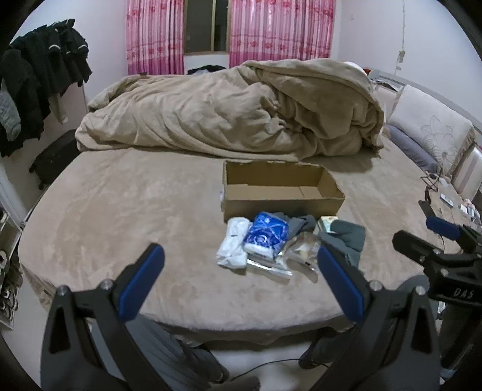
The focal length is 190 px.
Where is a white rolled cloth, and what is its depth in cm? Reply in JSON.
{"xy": [233, 247], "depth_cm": 29.1}
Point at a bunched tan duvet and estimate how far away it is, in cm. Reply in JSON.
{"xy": [241, 111], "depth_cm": 47.8}
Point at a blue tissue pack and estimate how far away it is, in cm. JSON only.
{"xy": [267, 236], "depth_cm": 28.7}
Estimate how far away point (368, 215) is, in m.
0.401
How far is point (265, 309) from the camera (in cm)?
25.3
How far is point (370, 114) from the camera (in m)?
0.467
